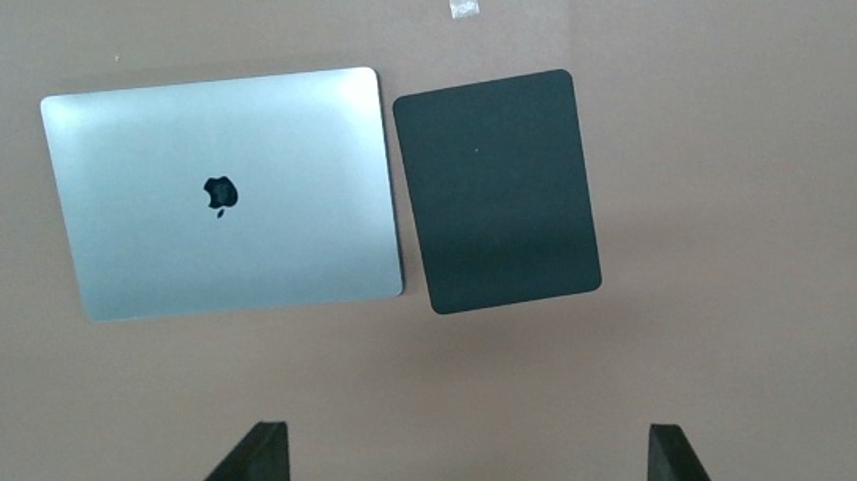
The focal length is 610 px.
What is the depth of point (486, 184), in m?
0.559
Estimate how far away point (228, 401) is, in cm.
59.7
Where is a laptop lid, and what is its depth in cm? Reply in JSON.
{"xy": [217, 194], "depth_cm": 55.2}
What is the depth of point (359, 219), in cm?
55.7
